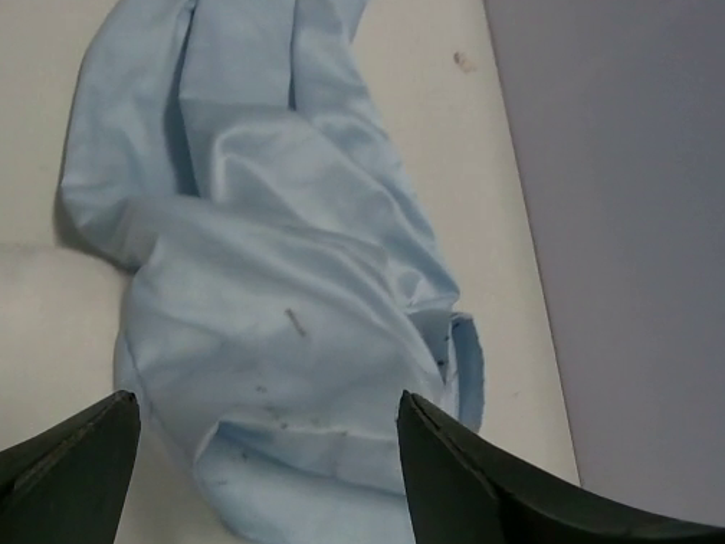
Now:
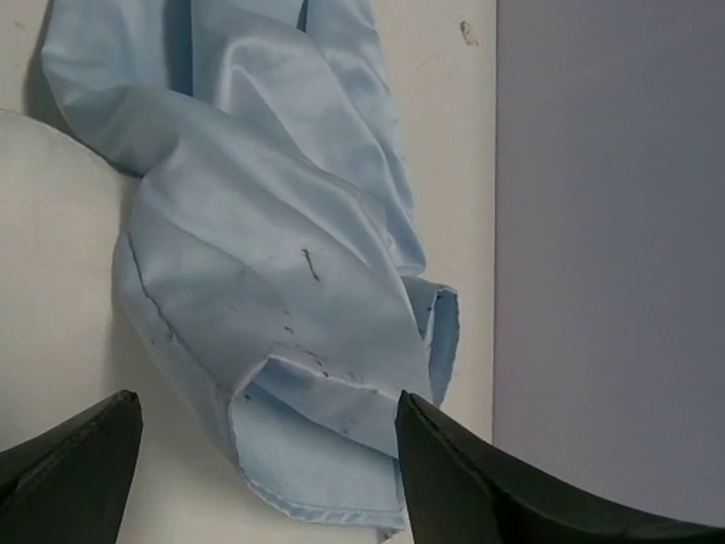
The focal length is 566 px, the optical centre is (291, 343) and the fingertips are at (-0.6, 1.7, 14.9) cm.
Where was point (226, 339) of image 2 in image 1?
[189, 409]
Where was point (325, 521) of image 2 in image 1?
out of view
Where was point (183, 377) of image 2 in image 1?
[166, 450]
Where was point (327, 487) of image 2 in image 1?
[335, 531]
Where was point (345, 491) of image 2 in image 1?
[356, 532]
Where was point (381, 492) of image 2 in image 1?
[395, 529]
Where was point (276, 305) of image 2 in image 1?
[249, 369]
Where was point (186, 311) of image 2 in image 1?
[165, 389]
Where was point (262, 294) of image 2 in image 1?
[242, 360]
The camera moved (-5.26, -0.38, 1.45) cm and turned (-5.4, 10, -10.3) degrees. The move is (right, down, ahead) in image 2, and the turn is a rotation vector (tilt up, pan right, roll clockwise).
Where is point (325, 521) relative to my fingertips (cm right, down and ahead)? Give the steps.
In image 1: out of view, so can't triangulate
Depth ≈ 24.0 cm
Right of the camera = (x - centre x) × depth / focal length = (325 - 291) × 24.0 / 566 = 1.4 cm
Down from the camera = (y - centre y) × depth / focal length = (521 - 343) × 24.0 / 566 = 7.5 cm
From the fingertips = (right, down, depth) - fingertips = (1.4, 7.5, 24.0) - (-0.6, 1.7, 14.9) = (2.0, 5.8, 9.1) cm
If I closed now, would that point be between the fingertips? no
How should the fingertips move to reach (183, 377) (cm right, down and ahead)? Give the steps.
In image 1: (166, 450)
Lens distortion: small
Corrected for the turn = (166, 450) rotated by (5.4, -10, 10.3) degrees = (46, 366)
Parallax in x = 46 - 183 = -137 px
Pixels from centre = 46 - 291 = -245 px
Depth = (focal length × move right - pixels from centre × move ahead) / parallax = (566 × (-5.26) - (-245) × 1.45) / (-137) = (-2977.16 - (-355.25)) / (-137) = -2621.91 / (-137) = 19.1 cm
Right of the camera = (x - centre x) × depth / focal length = (183 - 291) × 19.1 / 566 = -3.6 cm
Down from the camera = (y - centre y) × depth / focal length = (377 - 343) × 19.1 / 566 = 1.1 cm
From the fingertips = (right, down, depth) - fingertips = (-3.6, 1.1, 19.1) - (-0.6, 1.7, 14.9) = (-3.0, -0.6, 4.2) cm
If I closed now, would that point be between the fingertips? no
